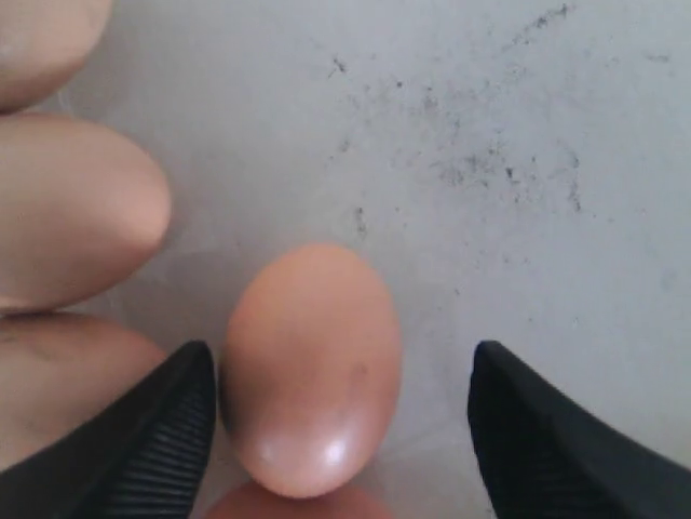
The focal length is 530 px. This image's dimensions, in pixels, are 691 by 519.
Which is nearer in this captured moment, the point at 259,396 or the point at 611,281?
the point at 259,396

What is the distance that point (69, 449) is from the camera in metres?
0.076

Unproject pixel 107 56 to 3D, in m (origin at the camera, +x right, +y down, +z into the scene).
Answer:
(-0.063, -0.048, 0.143)

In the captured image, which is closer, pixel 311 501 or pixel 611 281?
pixel 311 501

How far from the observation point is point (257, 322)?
0.120m

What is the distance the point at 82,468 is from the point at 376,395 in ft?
0.208

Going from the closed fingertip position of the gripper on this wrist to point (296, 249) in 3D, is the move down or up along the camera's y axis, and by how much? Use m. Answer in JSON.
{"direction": "up", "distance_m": 0.029}

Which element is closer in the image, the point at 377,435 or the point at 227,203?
the point at 377,435

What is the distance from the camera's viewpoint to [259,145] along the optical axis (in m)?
0.149

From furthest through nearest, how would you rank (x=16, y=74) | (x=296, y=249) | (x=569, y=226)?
(x=569, y=226), (x=296, y=249), (x=16, y=74)

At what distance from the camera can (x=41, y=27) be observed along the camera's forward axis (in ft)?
0.355

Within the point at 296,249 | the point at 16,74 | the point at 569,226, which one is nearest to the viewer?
the point at 16,74

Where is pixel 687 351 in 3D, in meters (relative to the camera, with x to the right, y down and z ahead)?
(0.107, 0.036, 0.168)

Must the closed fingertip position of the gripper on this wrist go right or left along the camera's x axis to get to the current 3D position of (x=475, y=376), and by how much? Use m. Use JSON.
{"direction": "right", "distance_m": 0.028}

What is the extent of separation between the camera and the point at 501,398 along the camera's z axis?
0.322 ft

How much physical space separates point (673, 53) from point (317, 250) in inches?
4.93

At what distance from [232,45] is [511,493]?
126 mm

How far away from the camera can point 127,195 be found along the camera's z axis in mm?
118

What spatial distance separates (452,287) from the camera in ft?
0.515

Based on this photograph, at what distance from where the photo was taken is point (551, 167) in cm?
15.9

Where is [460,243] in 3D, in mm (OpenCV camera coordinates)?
(34, 2, 157)

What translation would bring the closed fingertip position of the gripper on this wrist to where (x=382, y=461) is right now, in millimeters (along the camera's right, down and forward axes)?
(12, 33, 36)

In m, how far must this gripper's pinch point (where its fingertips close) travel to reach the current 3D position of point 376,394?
0.008

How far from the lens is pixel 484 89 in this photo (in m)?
0.156

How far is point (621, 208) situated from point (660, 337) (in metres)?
0.042

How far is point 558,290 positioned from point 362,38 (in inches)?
3.70
